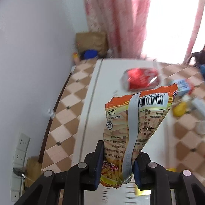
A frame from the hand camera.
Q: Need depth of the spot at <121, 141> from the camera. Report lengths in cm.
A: Its depth is about 9.0 cm.
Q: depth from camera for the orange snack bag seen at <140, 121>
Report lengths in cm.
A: Looks like 8.2 cm.
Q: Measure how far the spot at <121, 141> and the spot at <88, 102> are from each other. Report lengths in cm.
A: Straight line: 27.5 cm.
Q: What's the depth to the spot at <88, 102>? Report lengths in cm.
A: About 35.6 cm from the camera.
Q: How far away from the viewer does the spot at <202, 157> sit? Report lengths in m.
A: 0.192 m, roughly.
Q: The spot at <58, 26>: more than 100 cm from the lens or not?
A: No
